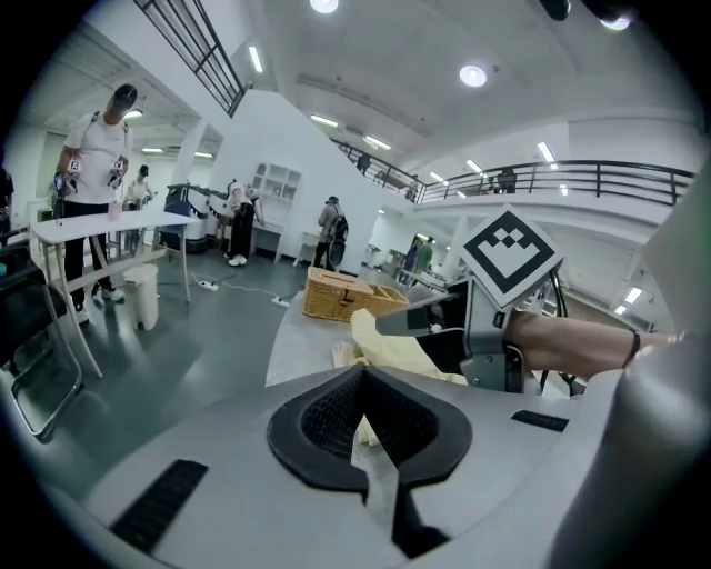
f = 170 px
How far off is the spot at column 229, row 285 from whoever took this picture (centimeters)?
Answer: Close to 175.4 centimeters.
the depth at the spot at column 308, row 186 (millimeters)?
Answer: The spot at column 308, row 186 sits about 3227 millimeters away.
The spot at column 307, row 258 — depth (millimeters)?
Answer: Approximately 3639 millimeters.
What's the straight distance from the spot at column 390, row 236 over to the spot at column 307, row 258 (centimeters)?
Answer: It comes to 409.6 centimeters.
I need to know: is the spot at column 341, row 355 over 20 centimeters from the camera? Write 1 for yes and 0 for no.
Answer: 1
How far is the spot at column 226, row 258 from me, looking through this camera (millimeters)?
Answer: About 2445 millimeters from the camera.
